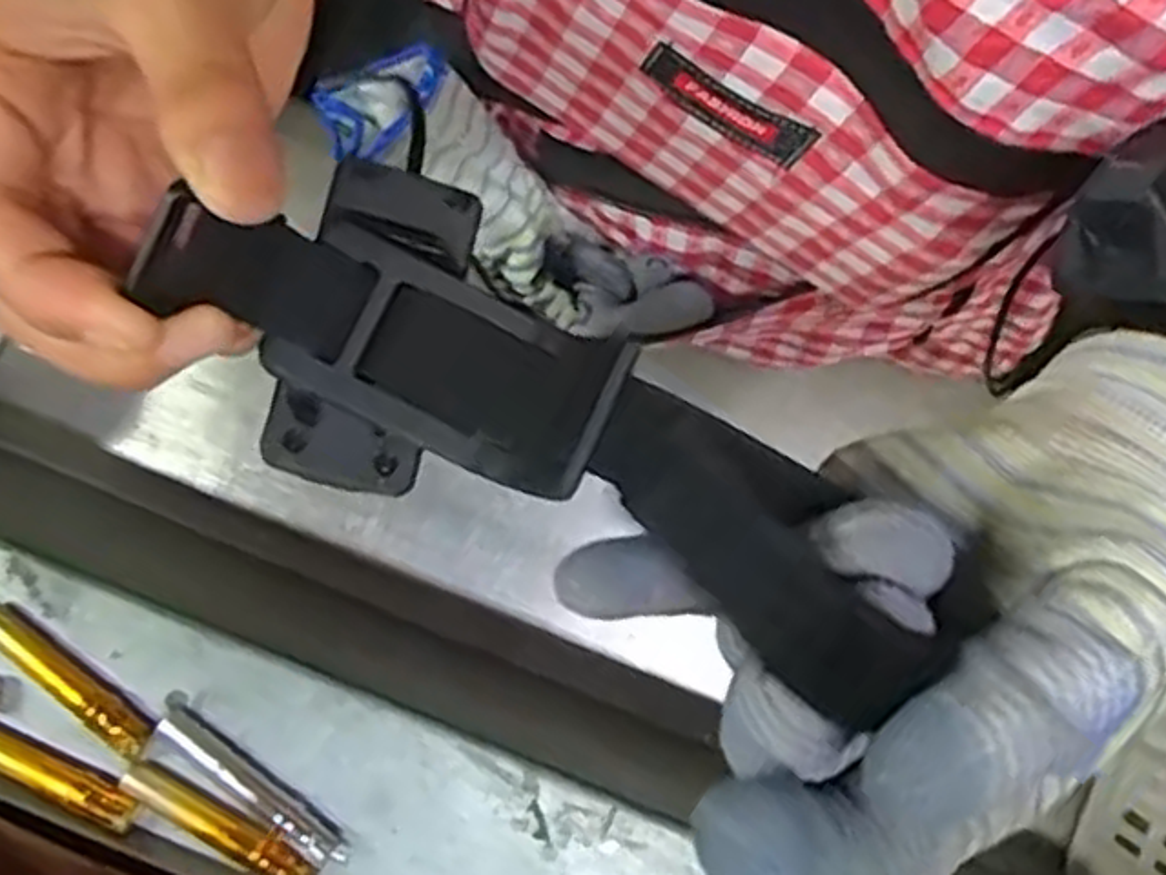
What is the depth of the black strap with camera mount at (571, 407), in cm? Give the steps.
Opposite edges: (171, 185), (885, 721)
Actual size ≈ 16.6 cm
Apparent size = √((885 - 171)² + (721 - 185)²) = 893 px
Focal length ≈ 1080 px
Depth = focal length × actual size / apparent size = 1080 × 16.6 / 893 = 20.1 cm
